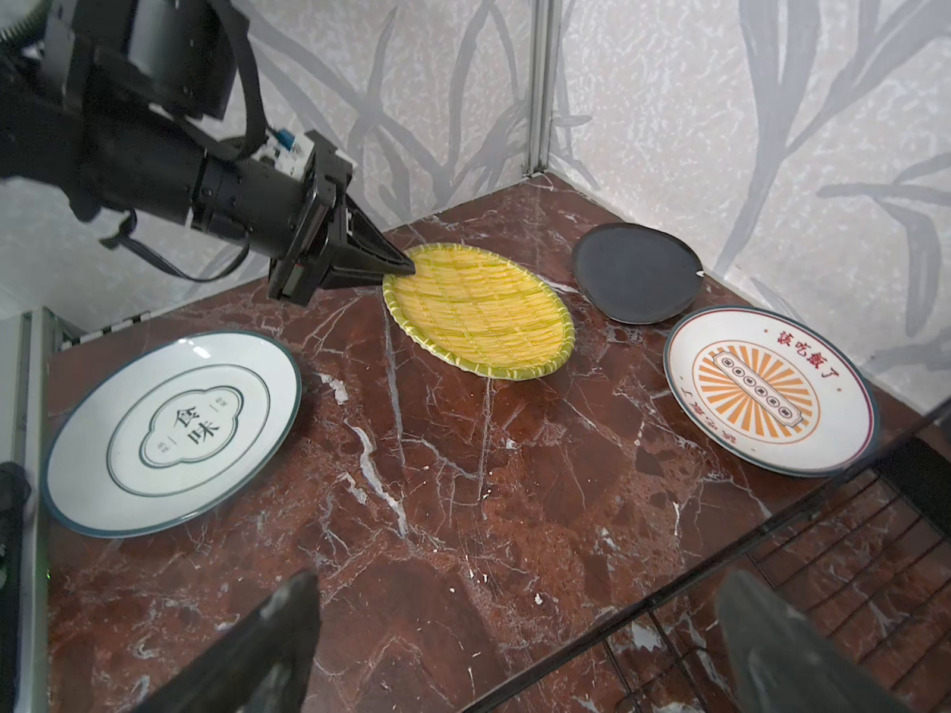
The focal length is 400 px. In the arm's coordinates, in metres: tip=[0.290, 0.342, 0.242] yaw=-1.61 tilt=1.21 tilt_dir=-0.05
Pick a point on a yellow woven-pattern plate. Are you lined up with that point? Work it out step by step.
Yellow woven-pattern plate: pixel (476, 308)
Going straight down, the gripper lands at: (505, 694)
Offset right in the image ≈ -0.030 m
Offset up in the image ≈ 0.270 m
Image right, in the arm's axes = (cos(yaw), sin(yaw)) = (cos(-1.61), sin(-1.61)) = (-0.039, -0.999)
Image up, in the arm's axes = (-sin(yaw), cos(yaw)) = (0.999, -0.039)
Move = offset right * image right + offset up * image up = -0.030 * (-0.039, -0.999) + 0.270 * (0.999, -0.039) = (0.271, 0.019) m
Target = tip + move = (0.290, 0.342) + (0.271, 0.019) = (0.561, 0.361) m
Distance to move = sqrt(0.271^2 + 0.019^2) = 0.272 m
Lined up (within 0.02 m)? 0.272 >= 0.02, so no
